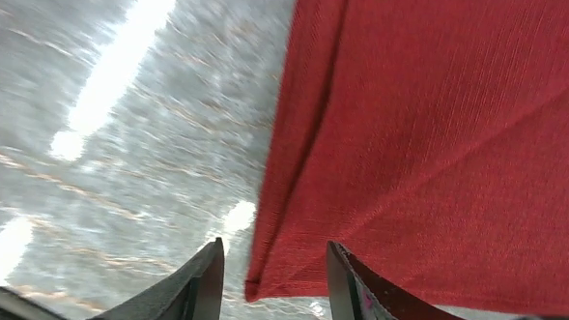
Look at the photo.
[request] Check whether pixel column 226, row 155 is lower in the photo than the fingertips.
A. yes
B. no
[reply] B
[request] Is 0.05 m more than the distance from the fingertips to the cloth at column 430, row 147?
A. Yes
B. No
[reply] B
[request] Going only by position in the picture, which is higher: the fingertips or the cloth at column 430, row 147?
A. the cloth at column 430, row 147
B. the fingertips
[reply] A
